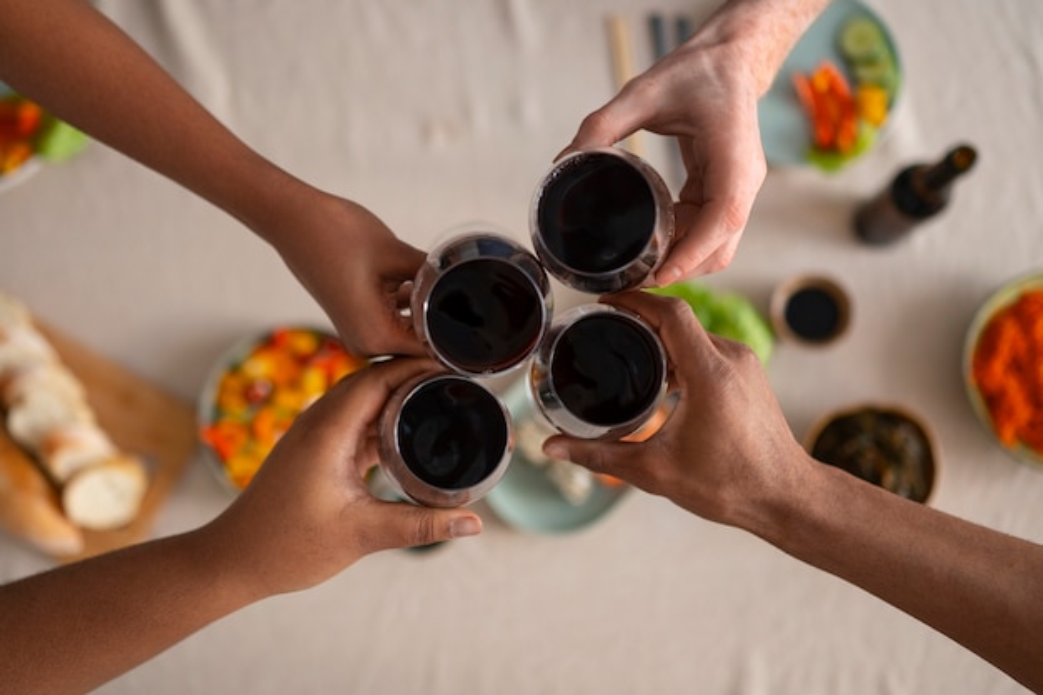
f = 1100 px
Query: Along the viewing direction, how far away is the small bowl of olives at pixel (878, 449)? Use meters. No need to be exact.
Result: 1.00 meters
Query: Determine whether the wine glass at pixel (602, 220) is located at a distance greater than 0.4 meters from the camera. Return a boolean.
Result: true
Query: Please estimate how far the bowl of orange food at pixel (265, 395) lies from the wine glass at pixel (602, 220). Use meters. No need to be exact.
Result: 0.40 meters
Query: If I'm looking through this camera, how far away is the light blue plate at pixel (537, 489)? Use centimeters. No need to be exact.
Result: 103 centimeters
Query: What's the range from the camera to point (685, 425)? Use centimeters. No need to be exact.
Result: 77 centimeters
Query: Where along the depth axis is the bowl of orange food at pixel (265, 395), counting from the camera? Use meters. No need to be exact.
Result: 1.02 meters
